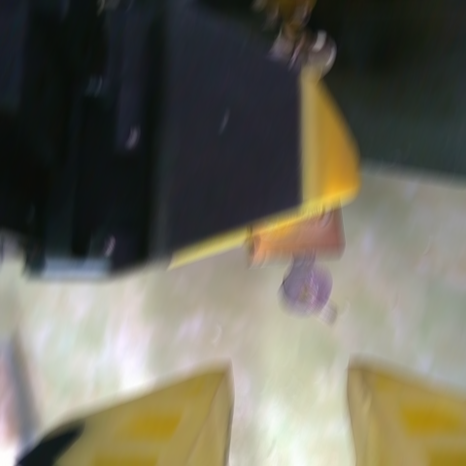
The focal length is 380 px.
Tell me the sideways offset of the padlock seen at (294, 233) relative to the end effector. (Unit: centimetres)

Right: 0.2 cm.

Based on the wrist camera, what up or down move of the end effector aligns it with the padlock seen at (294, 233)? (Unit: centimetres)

Up: 2.4 cm.

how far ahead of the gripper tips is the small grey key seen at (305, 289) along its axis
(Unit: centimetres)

3.2 cm.

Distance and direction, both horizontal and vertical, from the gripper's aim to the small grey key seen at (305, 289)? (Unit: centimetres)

Right: 0.6 cm, up: 0.6 cm.

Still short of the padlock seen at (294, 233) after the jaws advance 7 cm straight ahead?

No.

